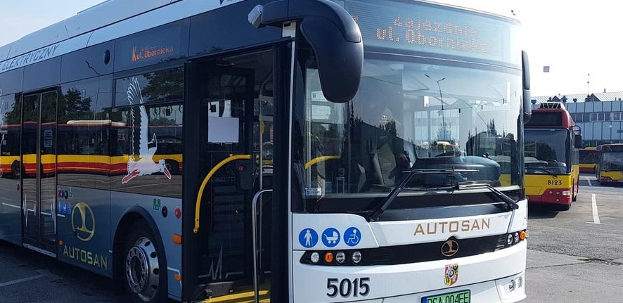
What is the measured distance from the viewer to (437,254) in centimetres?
533

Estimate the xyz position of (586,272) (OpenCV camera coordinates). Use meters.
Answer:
(4.09, 1.80, 10.35)

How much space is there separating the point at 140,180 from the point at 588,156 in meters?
58.7

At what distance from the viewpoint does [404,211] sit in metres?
5.17

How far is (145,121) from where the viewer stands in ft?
22.3

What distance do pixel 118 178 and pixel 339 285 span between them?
10.8 ft

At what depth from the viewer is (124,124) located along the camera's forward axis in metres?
7.12

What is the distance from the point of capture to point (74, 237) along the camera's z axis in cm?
812

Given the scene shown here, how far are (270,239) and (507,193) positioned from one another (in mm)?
2108

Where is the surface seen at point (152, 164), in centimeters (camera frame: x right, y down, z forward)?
(-155, 13, 663)

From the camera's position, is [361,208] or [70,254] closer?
[361,208]

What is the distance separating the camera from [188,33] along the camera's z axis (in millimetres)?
6416

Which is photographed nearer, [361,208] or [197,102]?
[361,208]

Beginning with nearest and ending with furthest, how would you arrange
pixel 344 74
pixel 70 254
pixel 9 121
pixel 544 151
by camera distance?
pixel 344 74
pixel 70 254
pixel 9 121
pixel 544 151

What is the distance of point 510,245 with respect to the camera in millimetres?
5967

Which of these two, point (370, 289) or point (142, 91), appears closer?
point (370, 289)

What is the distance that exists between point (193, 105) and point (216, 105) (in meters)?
0.22

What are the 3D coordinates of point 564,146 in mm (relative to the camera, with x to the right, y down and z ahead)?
(6884, -131, 18994)

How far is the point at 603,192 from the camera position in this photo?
33.3m

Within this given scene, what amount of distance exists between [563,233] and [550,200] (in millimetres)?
3977

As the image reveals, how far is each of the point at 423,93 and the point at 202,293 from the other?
270 centimetres

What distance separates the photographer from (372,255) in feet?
16.4

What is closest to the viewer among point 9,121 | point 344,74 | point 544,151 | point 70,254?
point 344,74
